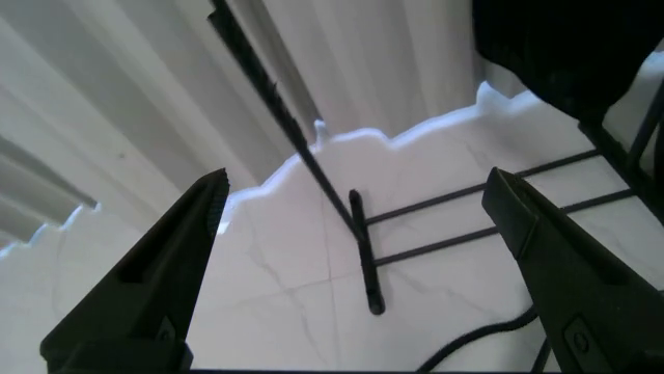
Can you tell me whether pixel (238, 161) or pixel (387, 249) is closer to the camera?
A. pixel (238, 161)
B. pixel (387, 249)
B
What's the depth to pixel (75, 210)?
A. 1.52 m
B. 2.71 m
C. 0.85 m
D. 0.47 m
A
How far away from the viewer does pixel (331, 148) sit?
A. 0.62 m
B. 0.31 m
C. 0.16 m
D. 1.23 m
D
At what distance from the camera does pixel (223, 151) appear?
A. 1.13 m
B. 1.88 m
A
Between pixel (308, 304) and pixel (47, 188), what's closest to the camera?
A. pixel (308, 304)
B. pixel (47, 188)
A
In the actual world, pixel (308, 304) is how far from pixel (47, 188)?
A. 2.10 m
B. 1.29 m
B
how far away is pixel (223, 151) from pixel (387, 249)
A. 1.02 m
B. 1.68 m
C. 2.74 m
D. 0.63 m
D
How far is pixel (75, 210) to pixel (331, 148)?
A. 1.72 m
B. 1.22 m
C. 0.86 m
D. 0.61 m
B
